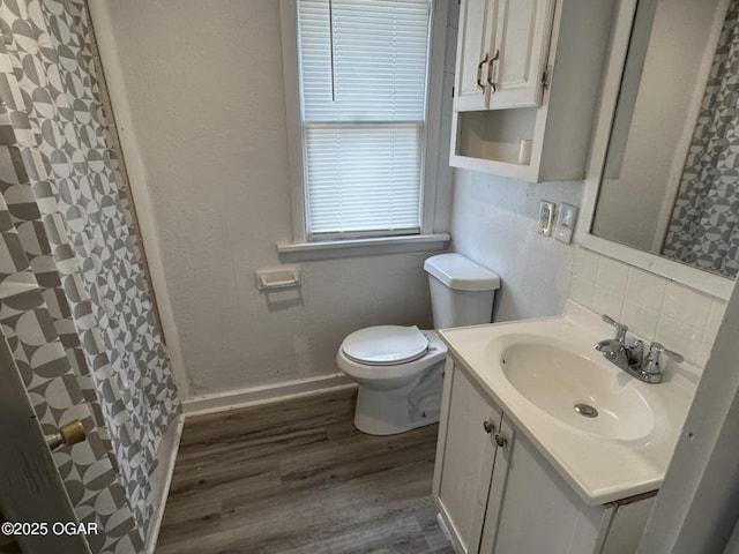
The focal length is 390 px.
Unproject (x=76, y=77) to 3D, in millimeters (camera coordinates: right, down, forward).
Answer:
(-995, -677, 1313)

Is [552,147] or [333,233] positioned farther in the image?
[333,233]

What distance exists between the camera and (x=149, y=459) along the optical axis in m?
1.55

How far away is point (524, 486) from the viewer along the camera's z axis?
36.4 inches

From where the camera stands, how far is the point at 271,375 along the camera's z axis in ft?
7.16

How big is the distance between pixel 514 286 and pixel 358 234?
834 mm

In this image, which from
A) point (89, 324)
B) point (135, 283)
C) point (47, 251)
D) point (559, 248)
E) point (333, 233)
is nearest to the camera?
point (47, 251)

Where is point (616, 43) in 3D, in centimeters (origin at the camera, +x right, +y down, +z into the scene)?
(69, -65, 108)

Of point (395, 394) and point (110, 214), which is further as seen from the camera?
point (395, 394)

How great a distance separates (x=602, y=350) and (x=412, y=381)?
92 centimetres

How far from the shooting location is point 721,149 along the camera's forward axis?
92cm

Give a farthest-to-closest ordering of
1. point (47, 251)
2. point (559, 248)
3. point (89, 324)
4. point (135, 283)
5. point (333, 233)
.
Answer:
point (333, 233) → point (135, 283) → point (559, 248) → point (89, 324) → point (47, 251)

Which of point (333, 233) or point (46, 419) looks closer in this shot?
point (46, 419)

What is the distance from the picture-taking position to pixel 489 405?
105 centimetres

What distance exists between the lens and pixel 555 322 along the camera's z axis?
1.32 meters

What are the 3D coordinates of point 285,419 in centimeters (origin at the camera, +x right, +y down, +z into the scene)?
(-45, 77, 208)

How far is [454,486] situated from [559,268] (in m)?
0.84

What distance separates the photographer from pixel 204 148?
1714 mm

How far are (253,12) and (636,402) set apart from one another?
1.92 metres

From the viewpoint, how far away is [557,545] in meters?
0.84

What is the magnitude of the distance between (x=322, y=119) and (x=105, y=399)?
142 centimetres

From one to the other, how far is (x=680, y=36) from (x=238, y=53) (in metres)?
1.53

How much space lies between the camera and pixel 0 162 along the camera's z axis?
2.66ft
